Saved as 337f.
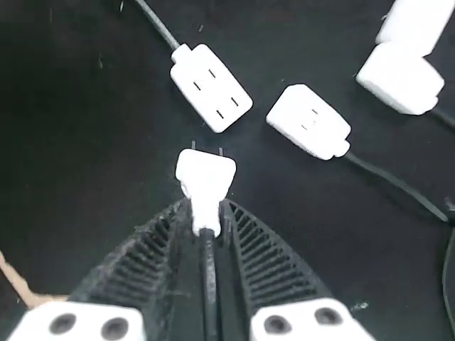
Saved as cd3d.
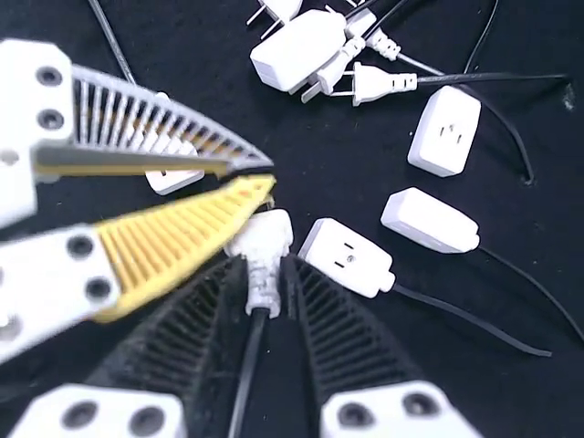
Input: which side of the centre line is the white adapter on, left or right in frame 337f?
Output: right
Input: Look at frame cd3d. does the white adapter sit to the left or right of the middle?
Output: right
